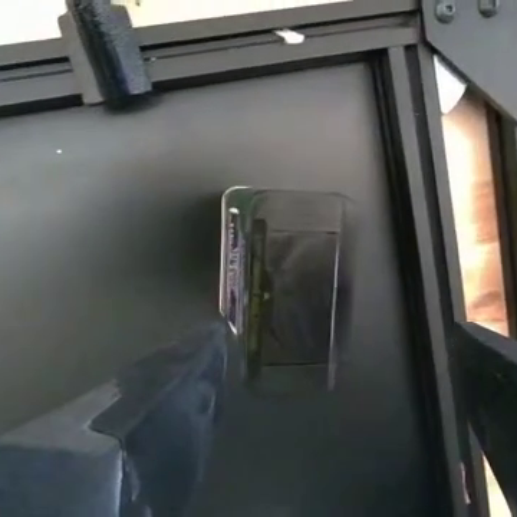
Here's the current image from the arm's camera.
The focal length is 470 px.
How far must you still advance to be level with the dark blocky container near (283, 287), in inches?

0.8 in

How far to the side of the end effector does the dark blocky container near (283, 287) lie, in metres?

0.015 m left

